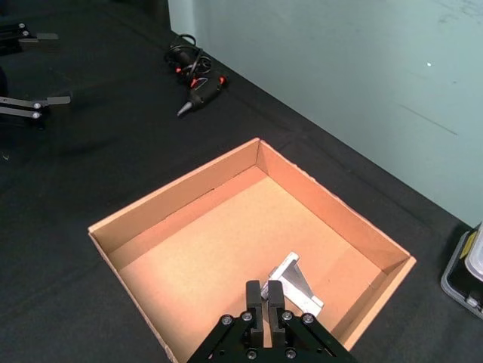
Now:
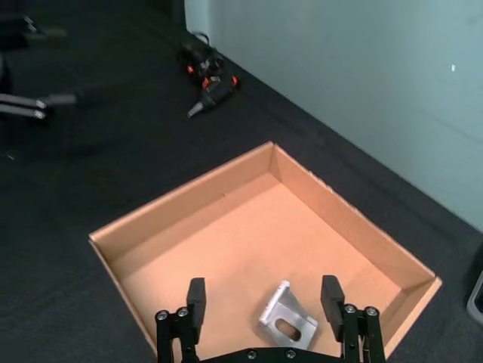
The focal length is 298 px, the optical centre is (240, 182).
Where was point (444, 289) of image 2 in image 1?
[419, 267]
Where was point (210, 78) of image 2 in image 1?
[198, 78]
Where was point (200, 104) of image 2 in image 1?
[189, 103]
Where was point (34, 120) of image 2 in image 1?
[29, 121]
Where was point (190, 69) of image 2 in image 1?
[178, 69]
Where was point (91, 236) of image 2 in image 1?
[90, 229]
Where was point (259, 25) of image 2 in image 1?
[245, 25]
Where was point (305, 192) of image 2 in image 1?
[290, 183]
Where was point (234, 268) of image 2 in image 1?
[225, 255]
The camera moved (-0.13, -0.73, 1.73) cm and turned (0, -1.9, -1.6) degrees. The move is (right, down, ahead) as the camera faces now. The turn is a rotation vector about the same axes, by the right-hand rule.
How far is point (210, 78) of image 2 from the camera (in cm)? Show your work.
Same point in image 1: (198, 78)
Lens distortion: small
Without the rotation = (198, 78) rotated by (0, 1.9, 1.6) degrees = (211, 77)
Shift in x = 211 − 210 = 1 px, too small to triangulate
Depth ≈ 43.5 cm
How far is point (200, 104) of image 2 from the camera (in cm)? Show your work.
Same point in image 1: (189, 103)
Lens distortion: small
Without the rotation = (189, 103) rotated by (0, 1.9, 1.6) degrees = (201, 102)
Shift in y = 102 − 104 = -2 px, too small to triangulate
Depth ≈ 40.6 cm
